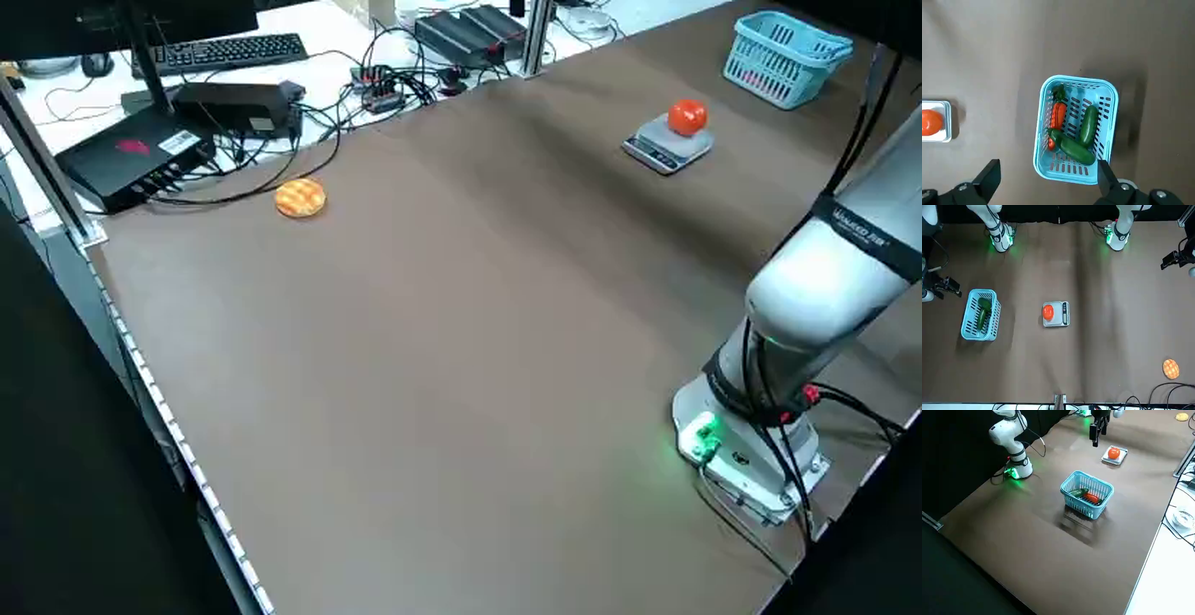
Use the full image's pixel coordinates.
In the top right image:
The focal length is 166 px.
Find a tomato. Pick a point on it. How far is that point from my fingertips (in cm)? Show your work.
Where the fingertips would meet: at (1049, 161), depth ≈ 15.6 cm
Tomato: at (930, 121), depth ≈ 51.3 cm
Ahead = object depth − fingertip depth = 51.3 − 15.6 = 35.7 cm
Right of the fingertips ≈ -39.3 cm
Down from the fingertips ≈ 0.4 cm
Total distance = √(ahead² + right² + down²) = √(35.7² + (-39.3)² + 0.4²) = 53.1 cm
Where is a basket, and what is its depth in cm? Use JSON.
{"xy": [1043, 107], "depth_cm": 43.1}
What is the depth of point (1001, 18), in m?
0.57
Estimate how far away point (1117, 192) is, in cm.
9.2
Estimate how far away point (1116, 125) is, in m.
0.57
